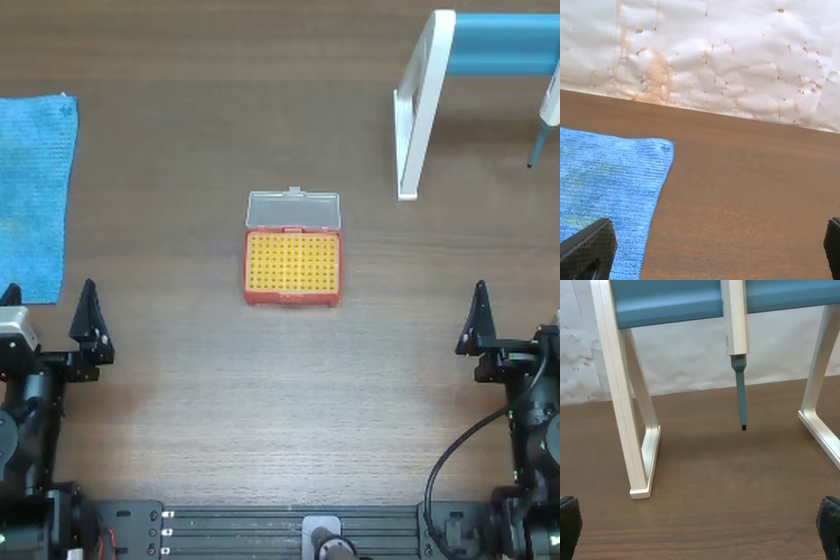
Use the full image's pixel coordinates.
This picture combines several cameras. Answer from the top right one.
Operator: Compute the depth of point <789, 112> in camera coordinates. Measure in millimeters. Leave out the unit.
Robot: 614
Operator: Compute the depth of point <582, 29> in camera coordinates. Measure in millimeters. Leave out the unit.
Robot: 558
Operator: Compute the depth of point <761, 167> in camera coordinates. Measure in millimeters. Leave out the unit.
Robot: 445
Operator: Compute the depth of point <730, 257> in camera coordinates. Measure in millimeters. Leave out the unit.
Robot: 283
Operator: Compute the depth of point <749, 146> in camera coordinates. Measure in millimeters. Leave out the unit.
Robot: 507
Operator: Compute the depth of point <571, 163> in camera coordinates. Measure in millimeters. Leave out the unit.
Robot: 381
